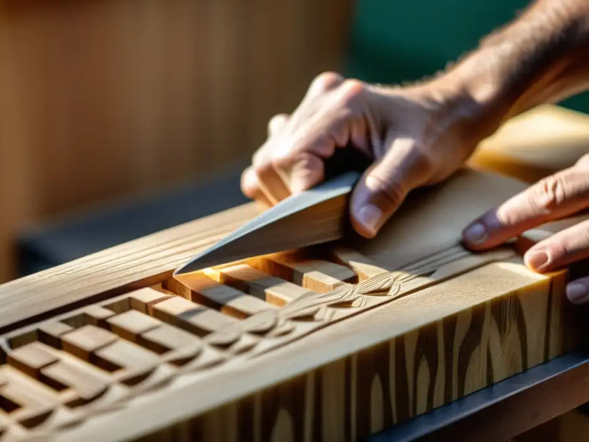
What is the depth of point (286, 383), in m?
1.088
